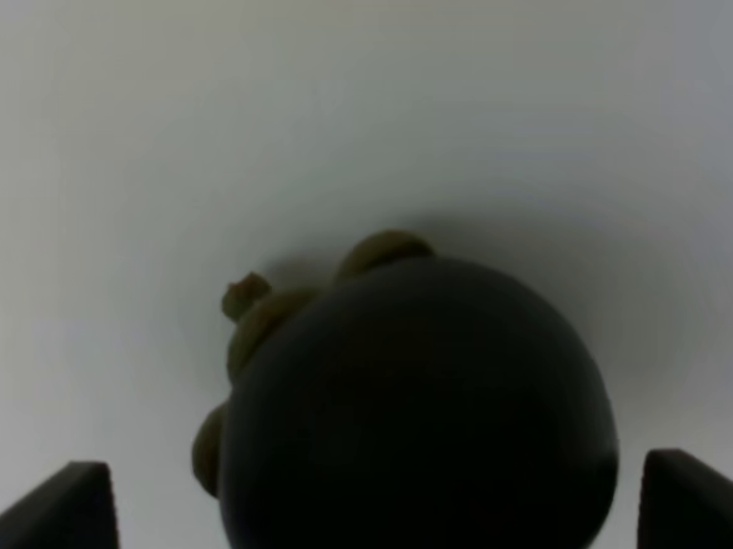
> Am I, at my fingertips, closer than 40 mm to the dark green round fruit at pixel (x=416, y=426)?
Yes.
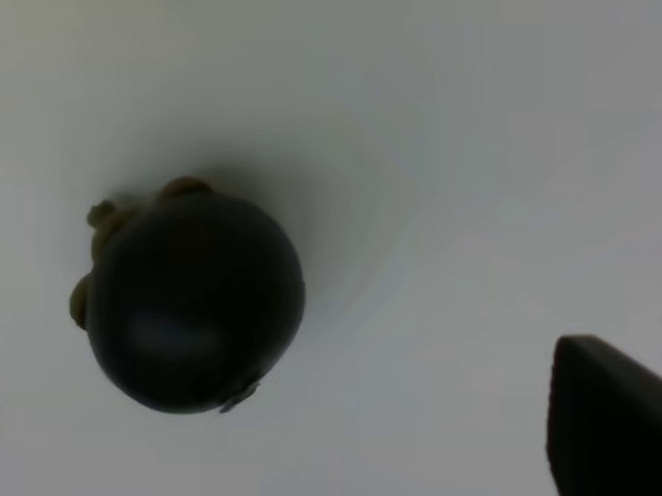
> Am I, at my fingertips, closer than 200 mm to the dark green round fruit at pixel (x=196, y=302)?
Yes.
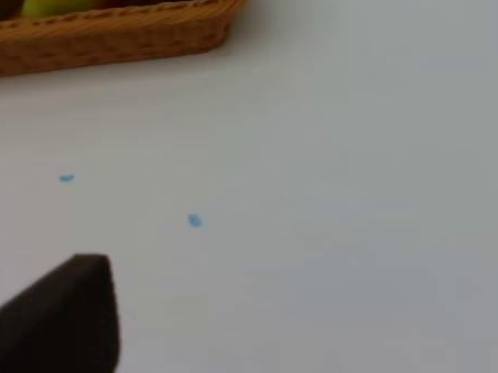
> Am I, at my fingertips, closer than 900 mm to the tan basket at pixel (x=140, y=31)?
Yes.
